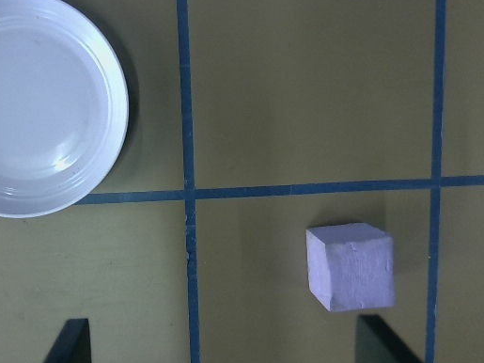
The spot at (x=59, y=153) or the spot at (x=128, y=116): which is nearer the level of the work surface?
spot at (x=59, y=153)

